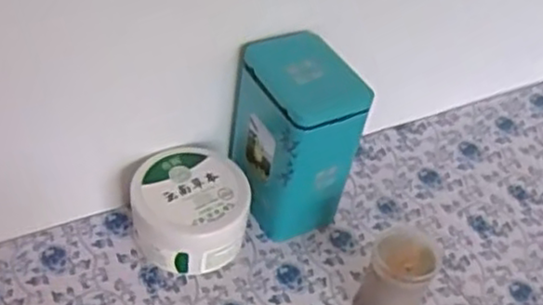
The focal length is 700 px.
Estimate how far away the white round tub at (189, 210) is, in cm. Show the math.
Edge pixels: (191, 144), (191, 276)
True size ≈ 10.5 cm
Apparent size = 276 - 144 = 132 px
Distance = focal length × true size / apparent size = 700 × 10.5 / 132 = 55.7 cm
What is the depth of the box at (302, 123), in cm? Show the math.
Edge pixels: (311, 32), (285, 240)
True size ≈ 16.6 cm
Apparent size = √((311 - 285)² + (240 - 32)²) = 210 px
Distance = focal length × true size / apparent size = 700 × 16.6 / 210 = 55.3 cm
